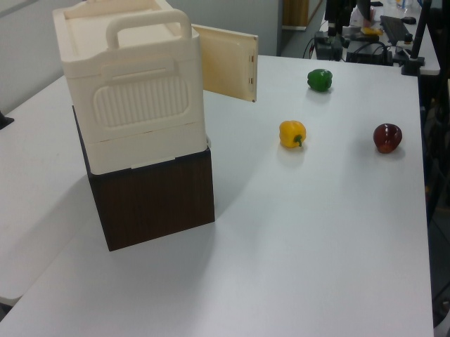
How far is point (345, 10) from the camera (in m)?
1.19
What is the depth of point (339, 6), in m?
1.12
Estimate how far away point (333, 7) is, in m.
1.09
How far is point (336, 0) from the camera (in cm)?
107.7
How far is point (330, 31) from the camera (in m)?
1.14
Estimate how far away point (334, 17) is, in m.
1.10
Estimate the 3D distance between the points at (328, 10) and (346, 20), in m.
0.13
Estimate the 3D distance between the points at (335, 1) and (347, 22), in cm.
14.1
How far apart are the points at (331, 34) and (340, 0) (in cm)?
8.5
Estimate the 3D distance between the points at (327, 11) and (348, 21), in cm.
12.9
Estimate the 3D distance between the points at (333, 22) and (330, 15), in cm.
2.2
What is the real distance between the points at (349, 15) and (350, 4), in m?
0.04
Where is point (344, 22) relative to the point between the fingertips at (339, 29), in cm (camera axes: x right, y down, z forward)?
2.1, -2.8, 2.6
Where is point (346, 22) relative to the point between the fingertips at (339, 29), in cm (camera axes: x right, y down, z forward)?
2.7, -2.7, 2.1
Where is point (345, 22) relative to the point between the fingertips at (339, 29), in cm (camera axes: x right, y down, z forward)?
2.4, -2.9, 2.2
